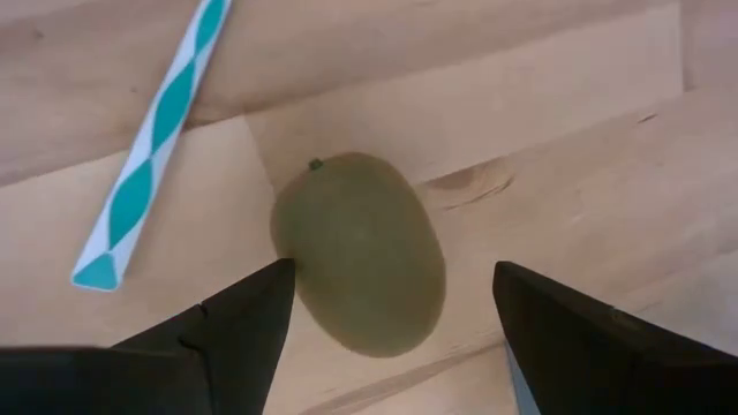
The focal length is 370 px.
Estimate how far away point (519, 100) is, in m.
0.15
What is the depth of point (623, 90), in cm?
16.5
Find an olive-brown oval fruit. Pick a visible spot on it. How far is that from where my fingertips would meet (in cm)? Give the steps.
Where the fingertips would meet: pixel (402, 272), depth ≈ 10.9 cm
Olive-brown oval fruit: pixel (352, 229), depth ≈ 12.8 cm
Forward = object depth - fingertip depth = 12.8 - 10.9 = 1.9 cm
Right of the fingertips ≈ -1.5 cm
Down from the fingertips ≈ -1.1 cm
Straight-line distance = √(forward² + right² + down²) = √(1.9² + (-1.5)² + (-1.1)²) = 2.7 cm
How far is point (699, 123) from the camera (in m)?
0.18
